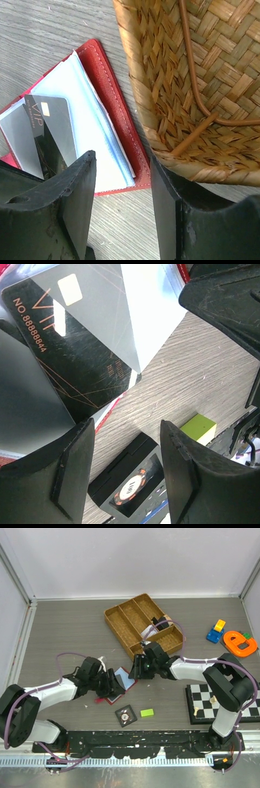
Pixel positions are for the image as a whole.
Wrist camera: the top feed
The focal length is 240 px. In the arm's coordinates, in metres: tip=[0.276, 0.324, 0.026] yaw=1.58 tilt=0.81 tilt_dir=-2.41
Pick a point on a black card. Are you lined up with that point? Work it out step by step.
Black card: at (51, 132)
Where the gripper would land if lowered vertically: (131, 152)
Error right in the image ≈ -0.072 m
Error up in the image ≈ 0.003 m
Image right, in the arm's axes = (cos(yaw), sin(yaw)) = (cos(1.58), sin(1.58)) = (-0.009, 1.000)
Image up, in the arm's axes = (-sin(yaw), cos(yaw)) = (-1.000, -0.009)
Move = error right × image right + error up × image up = -0.072 × (-0.009, 1.000) + 0.003 × (-1.000, -0.009) = (-0.002, -0.072) m
Goal = tip + move = (0.276, 0.324) + (-0.002, -0.072) = (0.274, 0.252) m
Length of the move = √((-0.002)² + (-0.072)²) = 0.072 m
Lined up (within 0.02 m)? 0.072 ≥ 0.02, so no
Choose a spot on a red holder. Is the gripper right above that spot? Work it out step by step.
Red holder: at (110, 92)
Where the gripper would land if lowered vertically: (131, 152)
Error right in the image ≈ -0.015 m
Error up in the image ≈ 0.039 m
Image right, in the arm's axes = (cos(yaw), sin(yaw)) = (cos(1.58), sin(1.58)) = (-0.009, 1.000)
Image up, in the arm's axes = (-sin(yaw), cos(yaw)) = (-1.000, -0.009)
Move = error right × image right + error up × image up = -0.015 × (-0.009, 1.000) + 0.039 × (-1.000, -0.009) = (-0.039, -0.015) m
Goal = tip + move = (0.276, 0.324) + (-0.039, -0.015) = (0.237, 0.309) m
Length of the move = √((-0.039)² + (-0.015)²) = 0.042 m
Lined up (within 0.02 m)? 0.042 ≥ 0.02, so no
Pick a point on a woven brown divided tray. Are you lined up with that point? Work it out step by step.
Woven brown divided tray: at (248, 81)
Where the gripper would land if lowered vertically: (131, 152)
Error right in the image ≈ 0.064 m
Error up in the image ≈ 0.050 m
Image right, in the arm's axes = (cos(yaw), sin(yaw)) = (cos(1.58), sin(1.58)) = (-0.009, 1.000)
Image up, in the arm's axes = (-sin(yaw), cos(yaw)) = (-1.000, -0.009)
Move = error right × image right + error up × image up = 0.064 × (-0.009, 1.000) + 0.050 × (-1.000, -0.009) = (-0.051, 0.064) m
Goal = tip + move = (0.276, 0.324) + (-0.051, 0.064) = (0.225, 0.388) m
Length of the move = √((-0.051)² + 0.064²) = 0.082 m
Lined up (within 0.02 m)? 0.082 ≥ 0.02, so no
